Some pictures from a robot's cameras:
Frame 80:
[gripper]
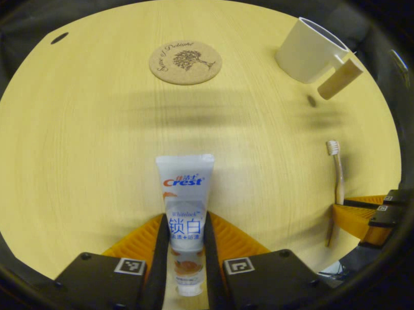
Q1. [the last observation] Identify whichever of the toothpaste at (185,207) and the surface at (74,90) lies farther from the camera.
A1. The surface at (74,90)

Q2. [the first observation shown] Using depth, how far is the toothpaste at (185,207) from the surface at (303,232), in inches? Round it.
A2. 6 inches

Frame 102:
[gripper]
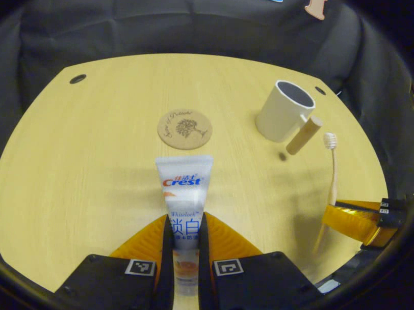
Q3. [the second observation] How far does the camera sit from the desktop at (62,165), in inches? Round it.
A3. 8 inches

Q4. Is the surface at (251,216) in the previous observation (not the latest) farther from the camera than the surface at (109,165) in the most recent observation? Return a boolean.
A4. False

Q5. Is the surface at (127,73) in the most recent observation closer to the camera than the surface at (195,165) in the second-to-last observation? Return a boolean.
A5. False

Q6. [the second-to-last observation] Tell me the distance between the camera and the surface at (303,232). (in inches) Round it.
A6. 6 inches

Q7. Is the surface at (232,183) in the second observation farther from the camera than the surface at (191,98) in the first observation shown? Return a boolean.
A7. True

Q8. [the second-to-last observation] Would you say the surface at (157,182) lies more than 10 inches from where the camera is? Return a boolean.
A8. False

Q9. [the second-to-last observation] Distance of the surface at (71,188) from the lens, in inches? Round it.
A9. 5 inches

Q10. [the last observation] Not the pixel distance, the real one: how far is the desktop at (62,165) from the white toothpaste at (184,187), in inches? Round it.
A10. 9 inches

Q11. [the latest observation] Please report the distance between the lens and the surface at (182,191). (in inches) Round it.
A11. 4 inches

